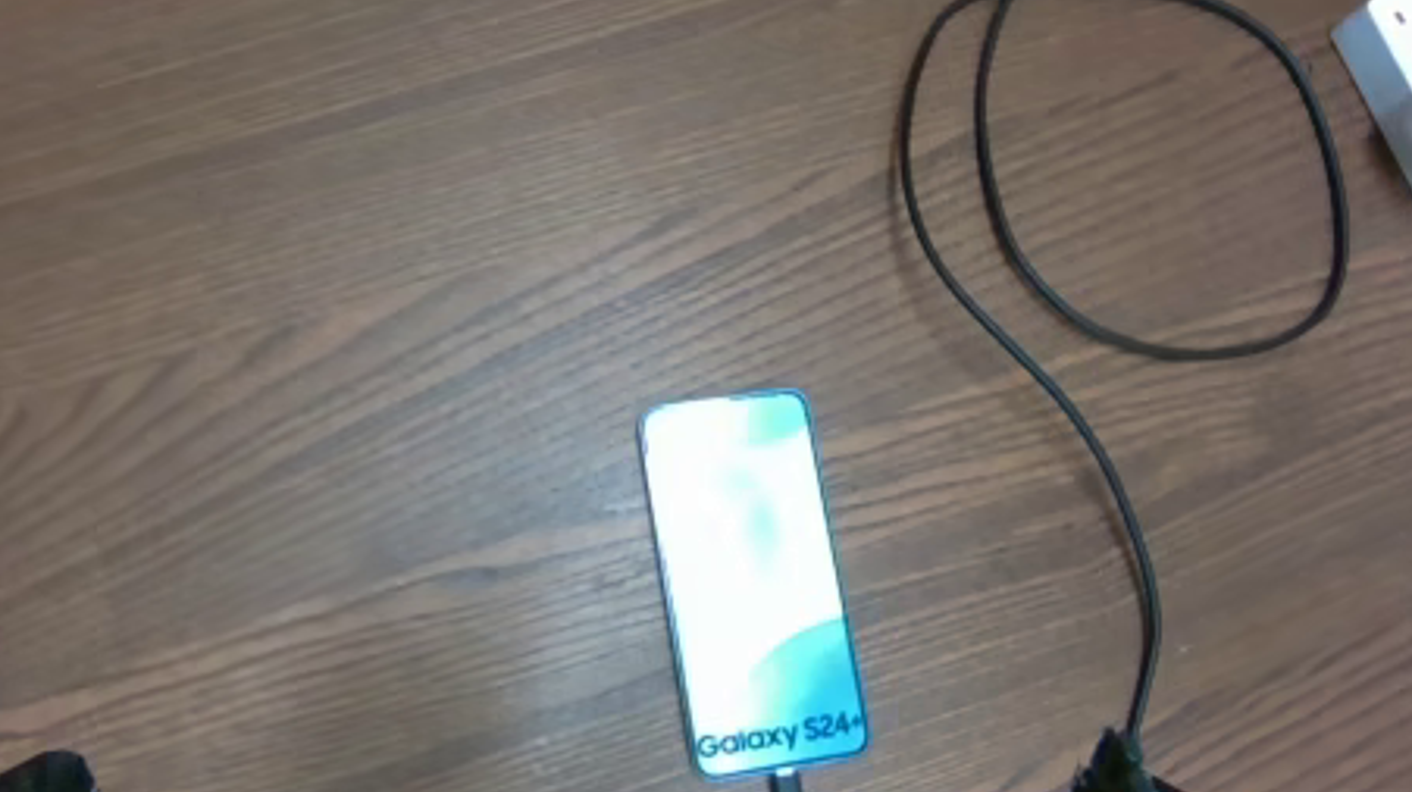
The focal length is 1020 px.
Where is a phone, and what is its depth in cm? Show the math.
Position in the image: (768, 674)
Opposite edges: (722, 398), (784, 769)
Apparent size = √((784 - 722)² + (769 - 398)²) = 376 px
Physical size ≈ 15.8 cm
Depth = focal length · physical size / apparent size = 1020 · 15.8 / 376 = 42.9 cm
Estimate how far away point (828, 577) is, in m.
0.437
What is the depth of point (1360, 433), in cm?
48.0
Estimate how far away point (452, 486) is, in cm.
43.8
